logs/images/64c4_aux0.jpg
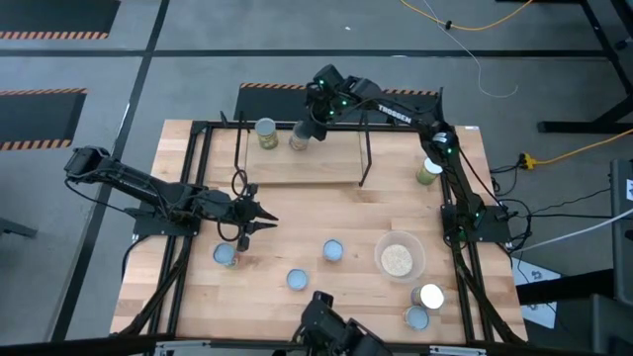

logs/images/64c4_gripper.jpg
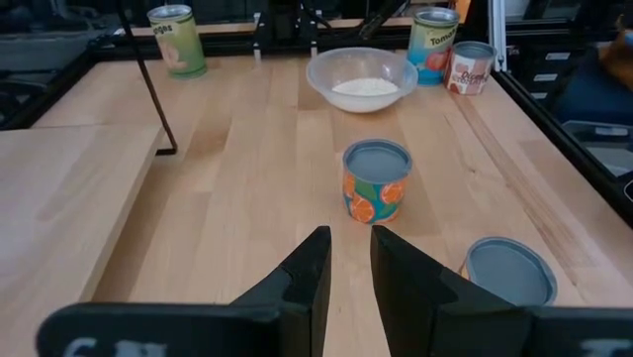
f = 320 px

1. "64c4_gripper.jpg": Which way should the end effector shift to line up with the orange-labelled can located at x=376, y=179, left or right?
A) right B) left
A
